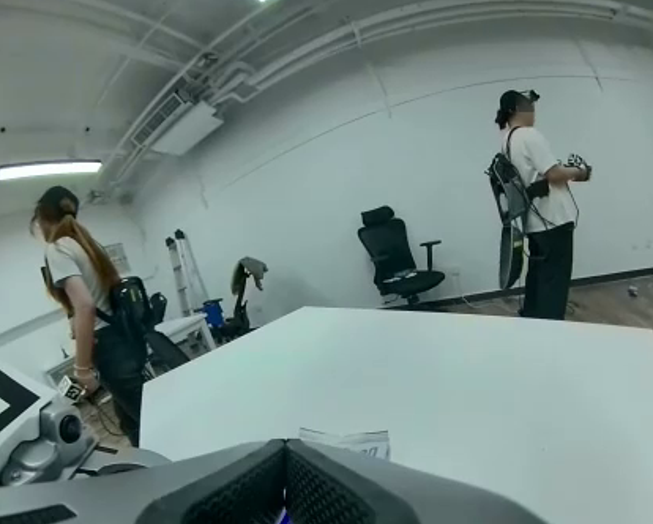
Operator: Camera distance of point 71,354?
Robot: about 1.901 m
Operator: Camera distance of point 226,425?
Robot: about 0.270 m
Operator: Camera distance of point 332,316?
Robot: about 0.682 m
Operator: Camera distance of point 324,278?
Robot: about 2.737 m
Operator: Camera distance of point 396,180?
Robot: about 2.374 m
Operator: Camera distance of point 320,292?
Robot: about 2.776 m
